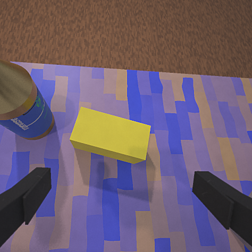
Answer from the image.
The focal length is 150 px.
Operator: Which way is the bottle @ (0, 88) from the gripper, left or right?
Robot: The bottle @ (0, 88)? left.
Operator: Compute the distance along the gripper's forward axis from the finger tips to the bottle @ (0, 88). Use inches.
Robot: 1.6 inches forward.
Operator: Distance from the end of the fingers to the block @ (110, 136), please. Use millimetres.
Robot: My estimate: 99 millimetres.
